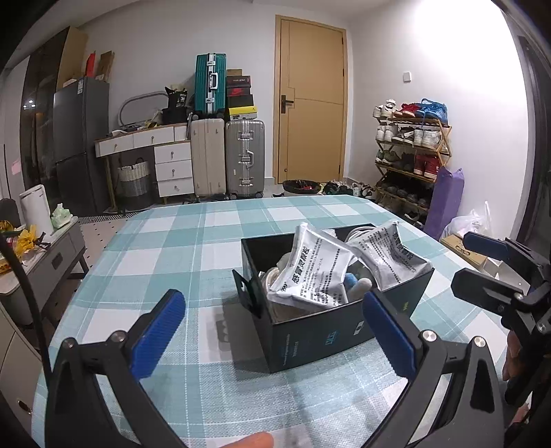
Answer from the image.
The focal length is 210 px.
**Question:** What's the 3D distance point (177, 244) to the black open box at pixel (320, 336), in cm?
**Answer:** around 29.7 centimetres

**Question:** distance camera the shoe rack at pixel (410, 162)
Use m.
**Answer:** around 1.354 metres

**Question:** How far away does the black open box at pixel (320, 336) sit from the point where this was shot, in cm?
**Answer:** around 14.6 centimetres

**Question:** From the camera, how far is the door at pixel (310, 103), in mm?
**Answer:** around 2132 millimetres

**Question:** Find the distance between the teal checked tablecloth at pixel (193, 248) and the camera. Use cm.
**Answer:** around 34.1 centimetres

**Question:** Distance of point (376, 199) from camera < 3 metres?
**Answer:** yes

